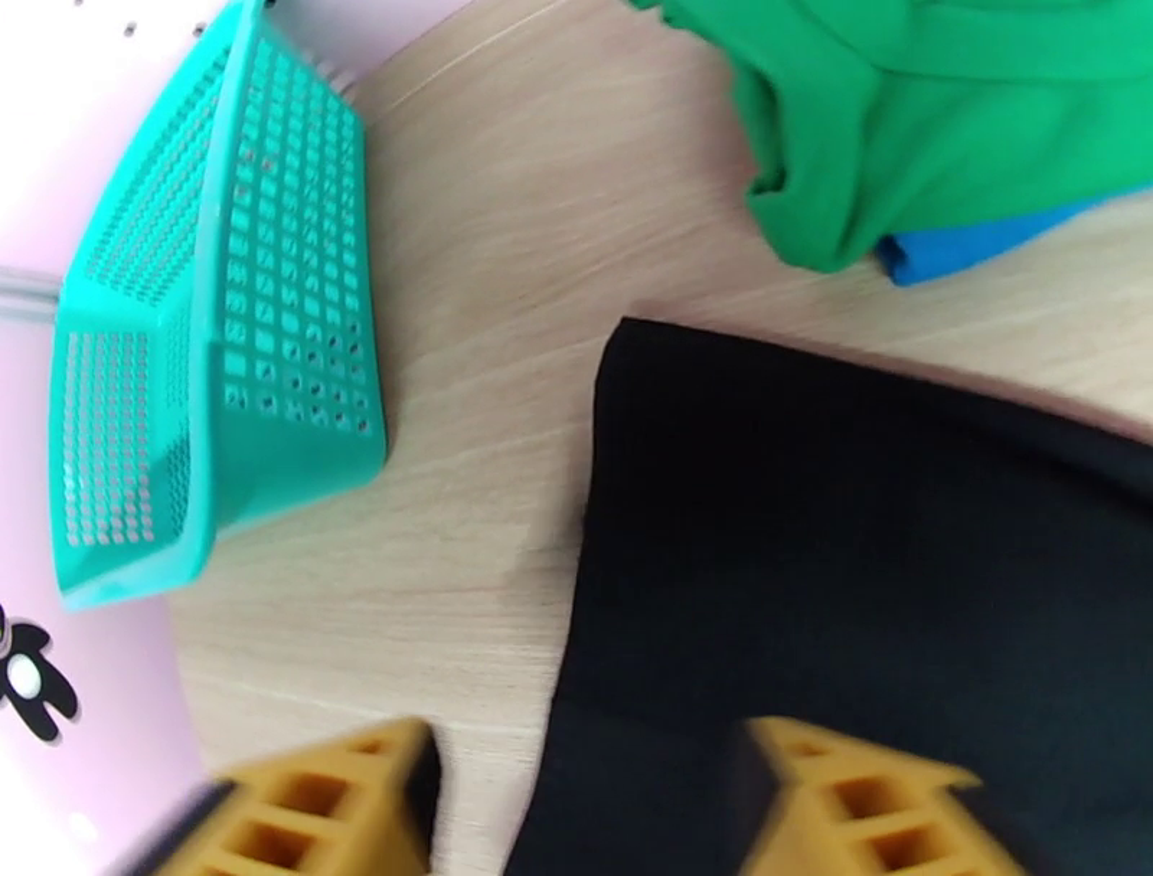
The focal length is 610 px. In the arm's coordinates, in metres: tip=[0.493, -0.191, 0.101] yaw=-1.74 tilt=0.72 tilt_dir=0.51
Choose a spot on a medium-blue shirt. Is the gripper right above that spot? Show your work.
Medium-blue shirt: at (937, 252)
Spot straight below the gripper: (733, 633)
Offset right in the image ≈ 0.062 m
Offset up in the image ≈ 0.099 m
Image right, in the arm's axes = (cos(yaw), sin(yaw)) = (cos(-1.74), sin(-1.74)) = (-0.168, -0.986)
Image up, in the arm's axes = (-sin(yaw), cos(yaw)) = (0.986, -0.168)
Move = offset right * image right + offset up * image up = 0.062 * (-0.168, -0.986) + 0.099 * (0.986, -0.168) = (0.087, -0.078) m
New position = tip + move = (0.493, -0.191) + (0.087, -0.078) = (0.580, -0.269) m
Length of the move = sqrt(0.087^2 + (-0.078)^2) = 0.117 m
Lined up (within 0.02 m)? 0.117 >= 0.02, so no
